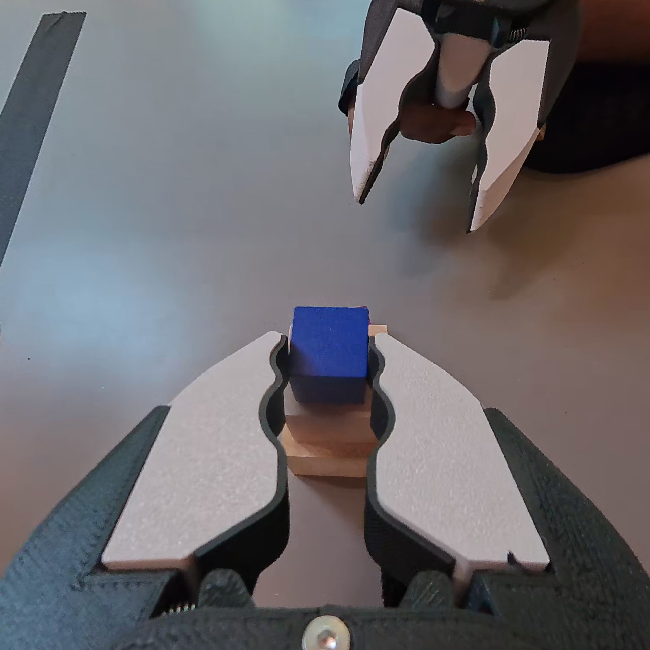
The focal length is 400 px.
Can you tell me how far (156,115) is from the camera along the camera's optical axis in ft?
1.243

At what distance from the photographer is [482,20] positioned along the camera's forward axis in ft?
0.731

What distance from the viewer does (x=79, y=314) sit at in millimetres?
276

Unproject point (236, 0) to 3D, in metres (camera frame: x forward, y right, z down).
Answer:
(0.468, -0.093, -0.335)

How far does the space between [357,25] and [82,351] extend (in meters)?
0.403

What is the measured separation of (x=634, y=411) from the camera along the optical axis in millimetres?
226

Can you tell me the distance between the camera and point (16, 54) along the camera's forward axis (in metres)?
0.435

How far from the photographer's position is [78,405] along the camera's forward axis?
243 millimetres

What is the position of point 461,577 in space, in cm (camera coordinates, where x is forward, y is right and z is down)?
(5.9, 2.1, 4.0)

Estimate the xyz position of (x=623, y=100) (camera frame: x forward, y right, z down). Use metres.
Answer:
(0.326, 0.227, -0.167)

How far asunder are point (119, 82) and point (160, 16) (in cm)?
11.0

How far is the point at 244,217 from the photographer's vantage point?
1.029ft

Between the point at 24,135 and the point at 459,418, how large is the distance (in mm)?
443

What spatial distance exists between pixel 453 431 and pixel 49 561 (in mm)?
76

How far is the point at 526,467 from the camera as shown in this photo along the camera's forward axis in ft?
0.250

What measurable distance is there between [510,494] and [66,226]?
1.152 feet

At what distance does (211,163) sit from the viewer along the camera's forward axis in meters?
0.345
